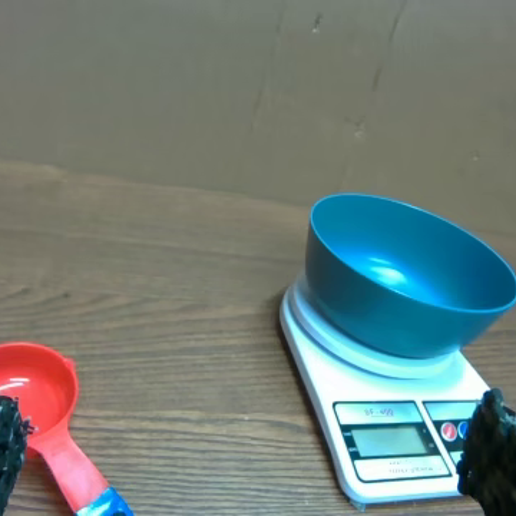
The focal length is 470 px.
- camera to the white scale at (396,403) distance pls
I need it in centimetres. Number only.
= 32.6
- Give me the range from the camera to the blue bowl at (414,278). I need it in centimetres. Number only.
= 43.0
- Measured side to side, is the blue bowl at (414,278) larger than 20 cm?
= nope
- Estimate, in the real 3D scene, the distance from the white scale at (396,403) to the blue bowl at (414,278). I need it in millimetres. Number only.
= 142
